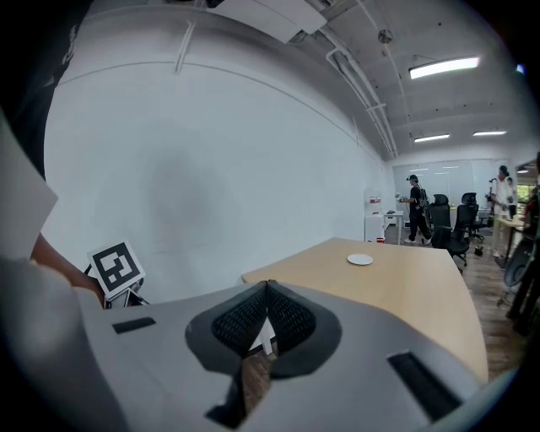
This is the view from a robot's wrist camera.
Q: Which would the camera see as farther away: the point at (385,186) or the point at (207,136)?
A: the point at (385,186)
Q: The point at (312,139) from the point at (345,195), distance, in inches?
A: 30.1 in
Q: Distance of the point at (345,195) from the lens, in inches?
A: 54.4 in
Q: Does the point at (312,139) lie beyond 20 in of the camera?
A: yes
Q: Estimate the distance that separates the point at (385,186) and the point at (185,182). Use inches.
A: 197.1 in
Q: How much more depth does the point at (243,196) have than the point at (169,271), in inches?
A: 8.5 in
